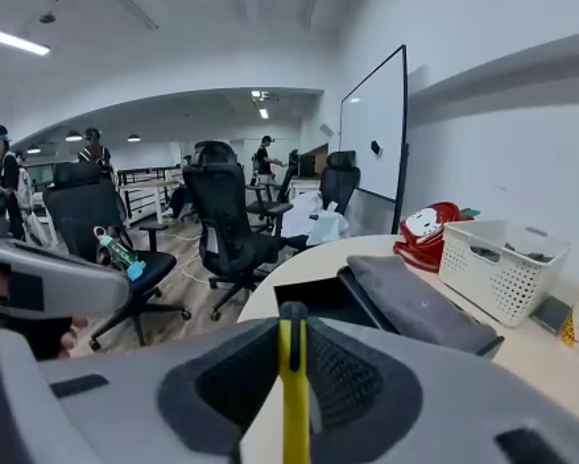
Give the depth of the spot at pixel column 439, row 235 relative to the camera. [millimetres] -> 463 millimetres.
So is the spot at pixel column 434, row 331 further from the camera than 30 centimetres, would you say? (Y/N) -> N.
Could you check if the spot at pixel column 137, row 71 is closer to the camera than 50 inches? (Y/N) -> N.
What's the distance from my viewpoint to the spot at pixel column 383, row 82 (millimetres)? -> 988 millimetres.
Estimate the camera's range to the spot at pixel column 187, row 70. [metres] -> 2.169 metres.
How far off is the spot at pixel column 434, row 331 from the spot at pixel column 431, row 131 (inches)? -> 49.2 inches.
